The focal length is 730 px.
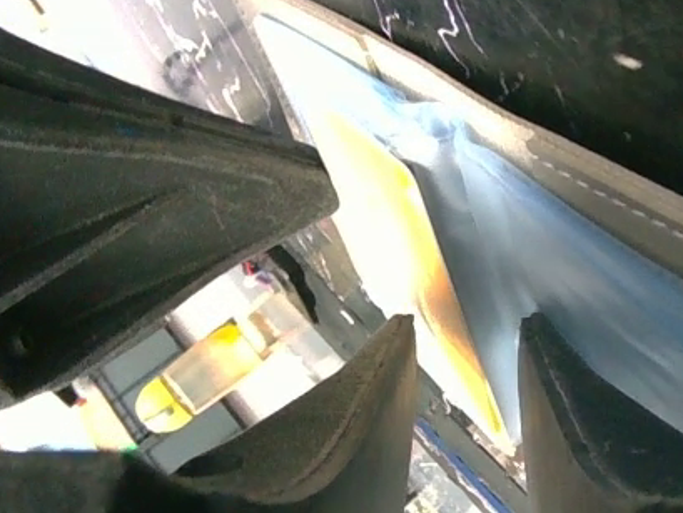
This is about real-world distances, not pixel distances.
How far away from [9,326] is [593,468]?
0.431 ft

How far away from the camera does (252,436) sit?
3.41 inches

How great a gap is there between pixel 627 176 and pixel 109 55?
434 millimetres

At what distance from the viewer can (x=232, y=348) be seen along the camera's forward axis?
943 mm

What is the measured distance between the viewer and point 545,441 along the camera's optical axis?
9.9 centimetres

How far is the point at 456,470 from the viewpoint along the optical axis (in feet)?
1.30

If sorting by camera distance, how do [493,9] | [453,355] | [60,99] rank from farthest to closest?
[453,355] → [60,99] → [493,9]

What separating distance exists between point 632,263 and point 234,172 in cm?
9.3

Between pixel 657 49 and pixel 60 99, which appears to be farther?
pixel 60 99

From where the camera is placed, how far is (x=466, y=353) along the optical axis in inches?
6.99

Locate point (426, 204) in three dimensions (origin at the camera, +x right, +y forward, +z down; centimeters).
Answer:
(1.7, 14.0, -1.0)

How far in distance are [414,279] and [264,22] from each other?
6.8cm

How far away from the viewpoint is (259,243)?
0.572ft

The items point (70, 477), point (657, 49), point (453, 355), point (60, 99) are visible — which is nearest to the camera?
point (70, 477)

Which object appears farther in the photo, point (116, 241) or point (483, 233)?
point (116, 241)

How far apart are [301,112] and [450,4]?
0.08 metres

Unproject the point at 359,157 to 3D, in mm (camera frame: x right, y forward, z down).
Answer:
(4, 155, -21)

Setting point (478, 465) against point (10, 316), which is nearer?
point (10, 316)

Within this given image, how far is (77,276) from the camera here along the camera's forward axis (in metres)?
0.16

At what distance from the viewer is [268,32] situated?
0.541 ft

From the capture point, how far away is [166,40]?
0.29 metres

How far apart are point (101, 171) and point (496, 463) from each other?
233mm

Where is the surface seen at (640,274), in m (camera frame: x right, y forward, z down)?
(0.040, 0.092, 0.003)
